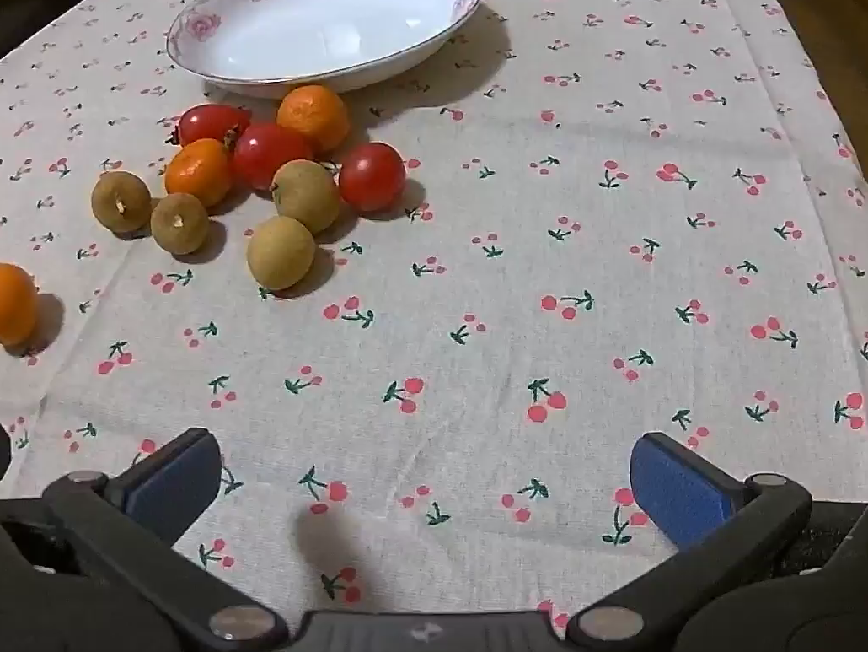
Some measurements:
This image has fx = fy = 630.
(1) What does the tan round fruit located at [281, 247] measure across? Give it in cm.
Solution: roughly 2.7 cm
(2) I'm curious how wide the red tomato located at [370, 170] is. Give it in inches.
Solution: Around 1.1 in, I'd say.
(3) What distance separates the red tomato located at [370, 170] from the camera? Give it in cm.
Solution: 25.2 cm from the camera.
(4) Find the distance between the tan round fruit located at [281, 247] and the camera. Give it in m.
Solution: 0.231 m.
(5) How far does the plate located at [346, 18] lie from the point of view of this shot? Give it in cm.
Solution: Roughly 37.3 cm.
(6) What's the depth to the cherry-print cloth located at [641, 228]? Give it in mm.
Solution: I'd estimate 249 mm.
